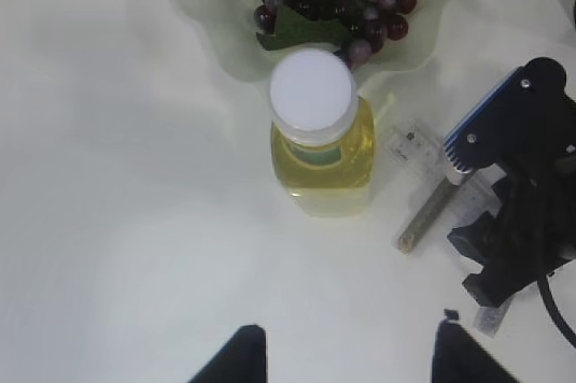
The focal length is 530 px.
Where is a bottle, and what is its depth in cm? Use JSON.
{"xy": [323, 126], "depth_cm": 23.2}
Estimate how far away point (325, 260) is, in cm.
42.5
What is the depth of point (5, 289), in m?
0.43
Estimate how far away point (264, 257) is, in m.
0.43
